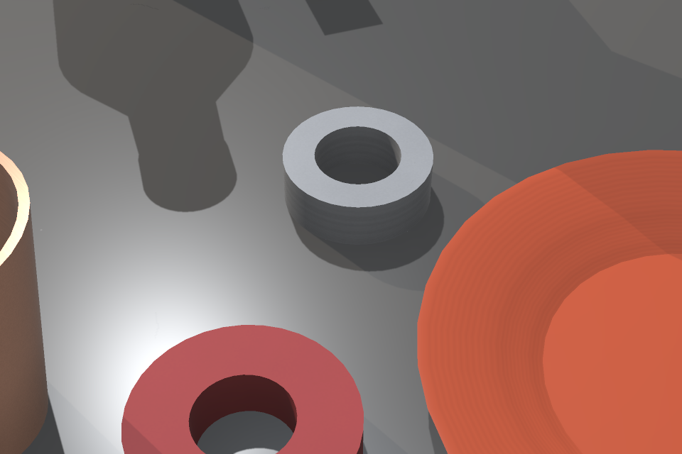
Query: How far away does pixel x=105, y=355 sit from the point where this was shot? Tell me briefly.
Result: 37.4 centimetres from the camera.
Query: Tell me how far into the scene pixel x=653, y=391 sits, measured from the camera. Tell me briefly.
Result: Approximately 35.9 centimetres.
Query: Tell me the distance from the camera to pixel x=538, y=384. Tell me briefly.
Result: About 36.0 centimetres.
Query: Is pixel x=163, y=436 in front of pixel x=379, y=323, as seen from the camera?
Result: yes
Query: Is the gap between the camera and pixel x=594, y=399 smaller than 50 centimetres?
Result: yes
